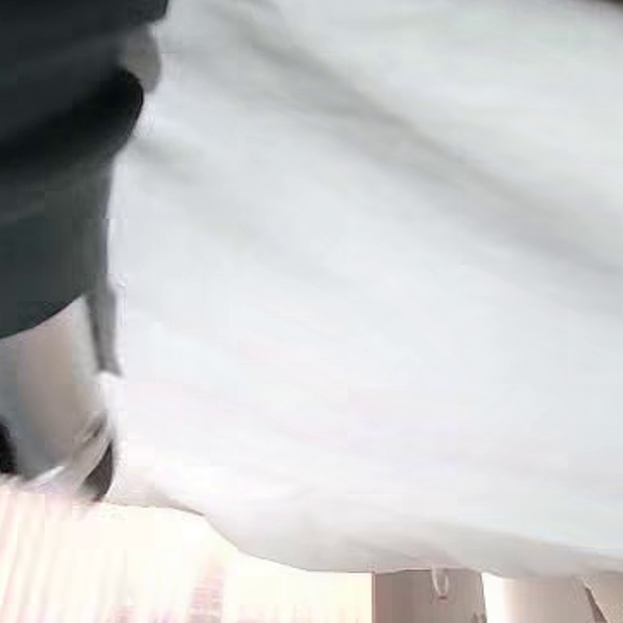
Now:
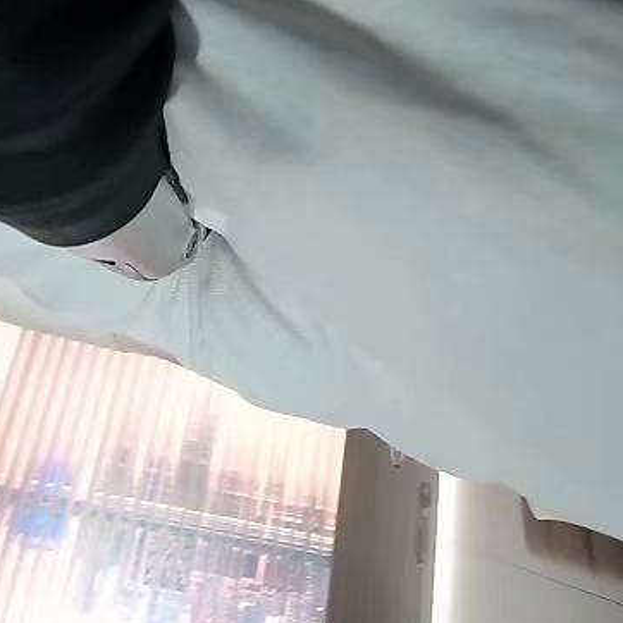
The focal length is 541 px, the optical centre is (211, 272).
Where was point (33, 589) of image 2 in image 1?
out of view
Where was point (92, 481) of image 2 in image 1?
out of view
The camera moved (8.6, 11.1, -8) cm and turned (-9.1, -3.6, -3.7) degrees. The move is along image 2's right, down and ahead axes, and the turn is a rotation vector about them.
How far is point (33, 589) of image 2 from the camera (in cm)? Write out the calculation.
In image 1: out of view, so can't triangulate
Estimated depth ≈ 164.9 cm
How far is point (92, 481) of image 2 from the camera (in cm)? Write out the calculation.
In image 1: out of view, so can't triangulate
Estimated depth ≈ 175.2 cm
